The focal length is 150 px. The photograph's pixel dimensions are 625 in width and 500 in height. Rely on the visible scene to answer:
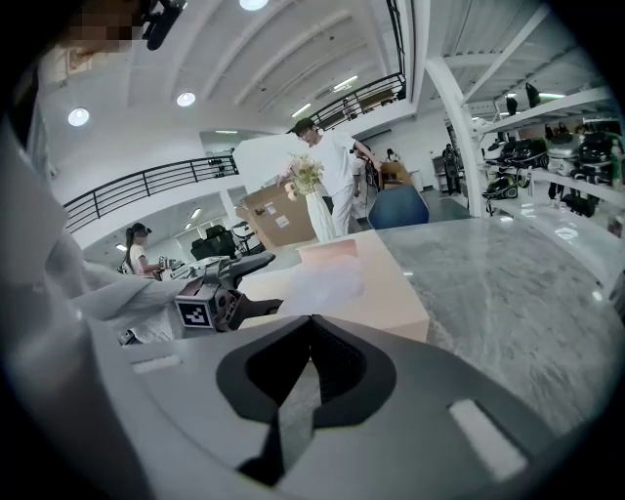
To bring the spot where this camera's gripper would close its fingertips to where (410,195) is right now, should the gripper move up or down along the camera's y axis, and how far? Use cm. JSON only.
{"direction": "up", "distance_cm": 38.7}

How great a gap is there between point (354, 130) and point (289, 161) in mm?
4645

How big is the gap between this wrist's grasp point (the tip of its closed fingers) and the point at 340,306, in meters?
0.08

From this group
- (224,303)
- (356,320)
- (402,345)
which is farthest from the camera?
(224,303)

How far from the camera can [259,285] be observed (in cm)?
45.6

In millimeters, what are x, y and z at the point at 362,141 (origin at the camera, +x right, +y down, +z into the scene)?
(1719, -3470, 4238)

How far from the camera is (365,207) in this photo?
120.35 inches

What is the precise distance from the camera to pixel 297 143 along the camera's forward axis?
11.038ft

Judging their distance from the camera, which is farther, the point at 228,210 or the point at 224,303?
the point at 228,210

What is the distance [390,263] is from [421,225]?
0.35 meters

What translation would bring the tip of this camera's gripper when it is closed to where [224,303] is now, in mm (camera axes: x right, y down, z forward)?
(-138, 44, 109)

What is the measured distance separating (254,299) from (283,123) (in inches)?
336.07

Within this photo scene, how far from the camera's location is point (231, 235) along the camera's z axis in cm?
251.6

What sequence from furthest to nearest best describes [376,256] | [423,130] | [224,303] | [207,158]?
[207,158]
[423,130]
[376,256]
[224,303]

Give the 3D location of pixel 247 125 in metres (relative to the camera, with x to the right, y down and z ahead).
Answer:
(-2.707, -5.043, 4.987)

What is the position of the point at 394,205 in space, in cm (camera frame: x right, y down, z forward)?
(58.4, -27.5, 95.2)

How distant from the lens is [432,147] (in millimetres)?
3268

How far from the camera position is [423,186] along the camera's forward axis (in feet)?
12.80

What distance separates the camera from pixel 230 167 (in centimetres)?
488.8

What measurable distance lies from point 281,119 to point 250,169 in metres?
4.13

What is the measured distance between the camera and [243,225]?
13.793ft

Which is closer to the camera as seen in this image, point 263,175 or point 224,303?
point 224,303

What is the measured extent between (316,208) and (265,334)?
443mm

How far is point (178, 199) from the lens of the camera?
135.26 inches

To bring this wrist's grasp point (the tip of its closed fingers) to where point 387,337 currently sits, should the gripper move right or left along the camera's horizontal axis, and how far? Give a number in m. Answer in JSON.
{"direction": "right", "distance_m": 0.049}

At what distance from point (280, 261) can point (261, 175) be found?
4554 millimetres

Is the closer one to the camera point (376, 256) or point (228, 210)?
point (376, 256)
